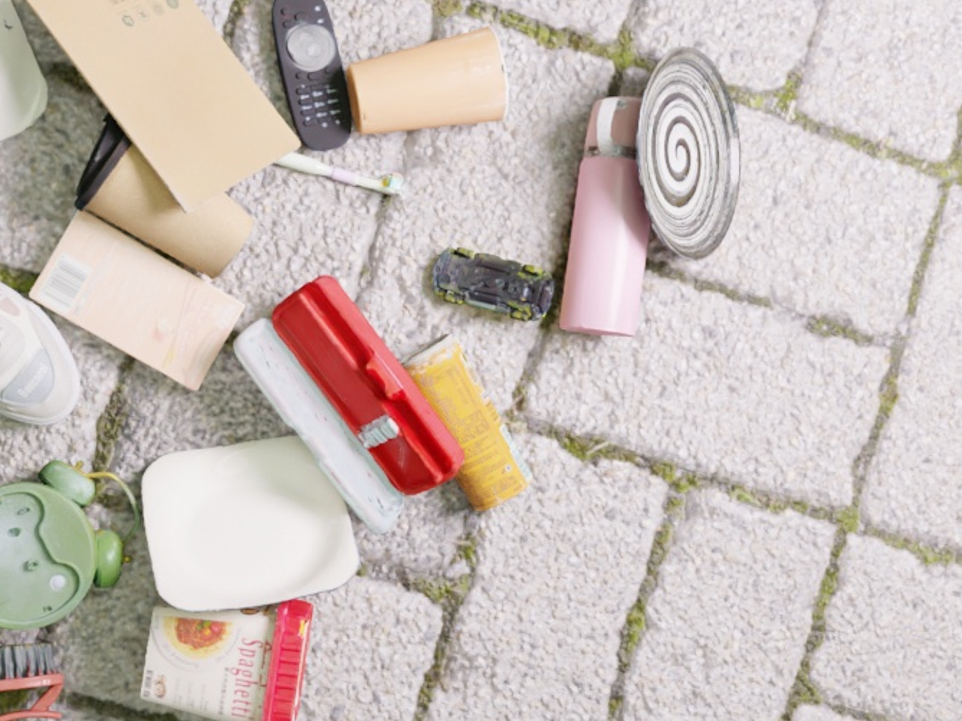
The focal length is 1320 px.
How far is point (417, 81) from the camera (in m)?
1.056
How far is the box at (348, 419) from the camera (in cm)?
107.6
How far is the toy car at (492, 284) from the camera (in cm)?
113.0
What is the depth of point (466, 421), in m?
1.088
